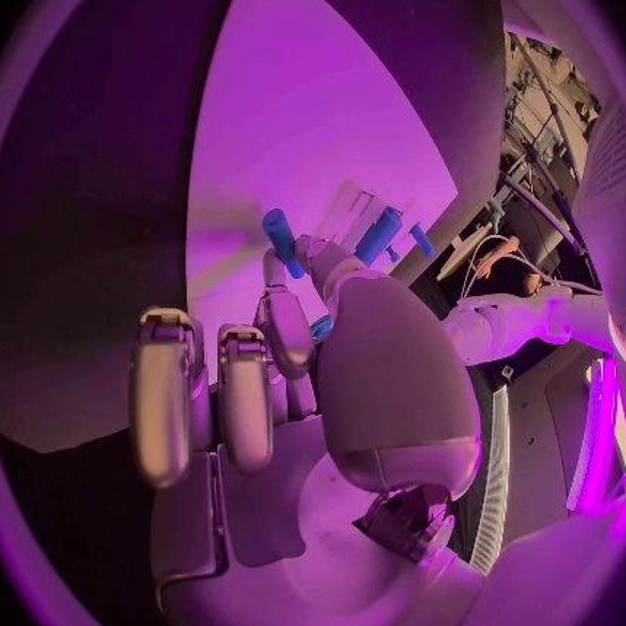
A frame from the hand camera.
Input: please estimate depth for the spot at pixel column 333, row 235
Output: 0.163 m
Input: Given the spot at pixel column 177, row 142 and the spot at pixel column 431, row 113, return the one closer to the camera.
Output: the spot at pixel column 177, row 142
Input: How far back is the spot at pixel column 308, row 294 relative to the spot at pixel column 206, row 286, as seen by the camera?
Output: 0.114 m
Input: Can you tell how far the spot at pixel column 313, row 183 is from the camera?
Output: 0.123 m
Input: Depth to the spot at pixel column 313, row 310, please.
Output: 0.308 m
Input: distance from the spot at pixel column 313, row 310 to the spot at pixel column 313, row 183?
Output: 0.198 m
Input: What distance is there between the spot at pixel column 177, row 142 and the spot at pixel column 333, row 235?
Output: 0.128 m
